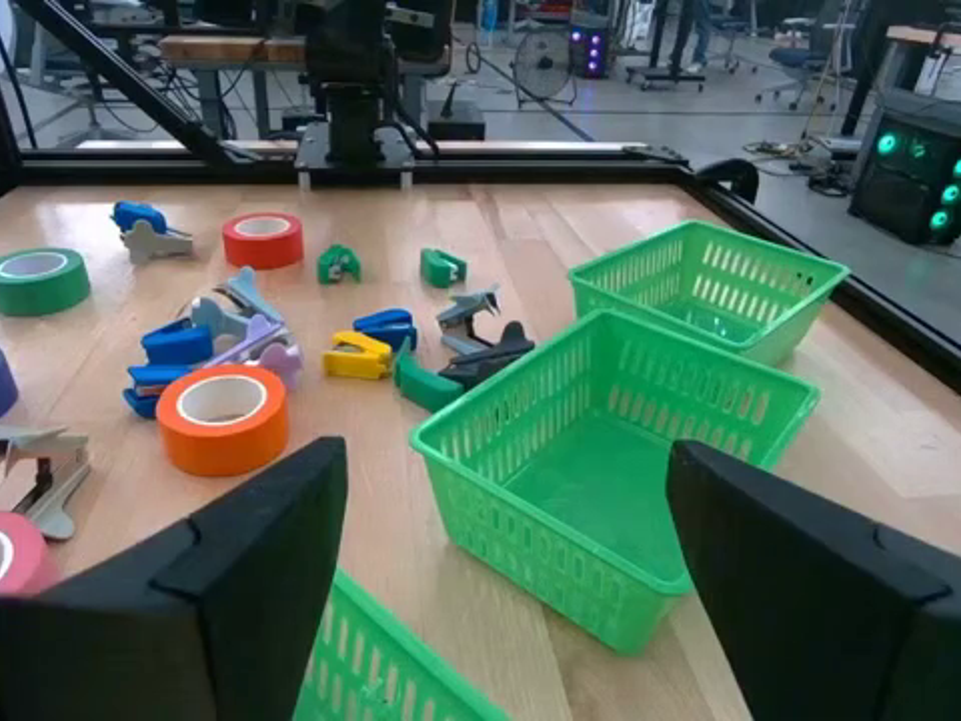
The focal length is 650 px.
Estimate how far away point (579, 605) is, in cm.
23.4
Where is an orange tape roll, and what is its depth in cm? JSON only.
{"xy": [223, 407], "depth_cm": 33.5}
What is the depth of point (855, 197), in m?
3.269
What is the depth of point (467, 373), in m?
0.365
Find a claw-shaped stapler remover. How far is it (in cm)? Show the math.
Location: (361, 357)
Opposite edges: (325, 352), (391, 357)
Span in the image = sqrt((391 - 325)**2 + (357 - 352)**2) = 66 px
True span ~ 3.8 cm
Distance from the camera = focal length * true span / span in the image = 650 * 3.8 / 66 = 37.4 cm
